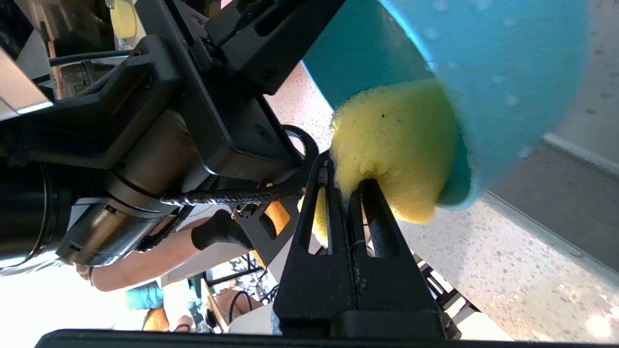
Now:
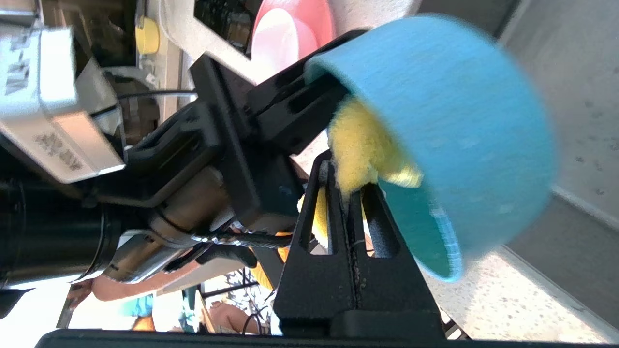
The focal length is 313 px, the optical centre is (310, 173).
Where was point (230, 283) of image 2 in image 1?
[237, 270]
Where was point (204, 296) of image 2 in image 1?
[210, 283]
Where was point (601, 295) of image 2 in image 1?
[602, 240]
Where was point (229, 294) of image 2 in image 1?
[236, 280]
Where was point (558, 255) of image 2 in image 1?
[555, 203]
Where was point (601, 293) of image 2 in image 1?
[601, 238]
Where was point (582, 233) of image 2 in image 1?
[581, 181]
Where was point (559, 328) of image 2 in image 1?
[557, 278]
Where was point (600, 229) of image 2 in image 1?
[600, 177]
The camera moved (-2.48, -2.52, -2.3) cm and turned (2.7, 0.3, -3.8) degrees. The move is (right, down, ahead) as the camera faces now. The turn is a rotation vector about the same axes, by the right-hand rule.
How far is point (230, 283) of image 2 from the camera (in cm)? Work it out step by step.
Same point in image 1: (237, 270)
Lens distortion: small
Corrected for the turn = (237, 270) rotated by (-2.7, -0.3, 3.8) degrees = (227, 281)
Disparity in x = 227 − 230 = -3 px, too small to triangulate
Depth ≈ 230.7 cm
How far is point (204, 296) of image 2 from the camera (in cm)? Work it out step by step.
Same point in image 1: (210, 283)
Lens distortion: small
Corrected for the turn = (210, 283) rotated by (-2.7, -0.3, 3.8) degrees = (199, 293)
Disparity in x = 199 − 204 = -5 px, too small to triangulate
Depth ≈ 204.8 cm
